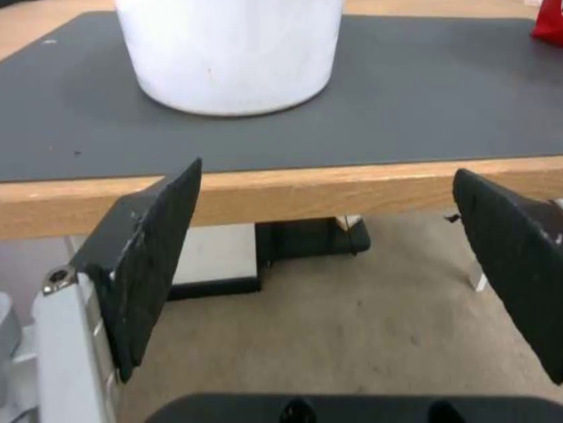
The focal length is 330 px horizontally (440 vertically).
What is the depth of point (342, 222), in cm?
130.9
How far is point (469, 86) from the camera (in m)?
0.35
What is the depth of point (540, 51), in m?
0.46
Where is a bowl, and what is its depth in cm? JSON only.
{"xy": [230, 23], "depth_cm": 23.1}
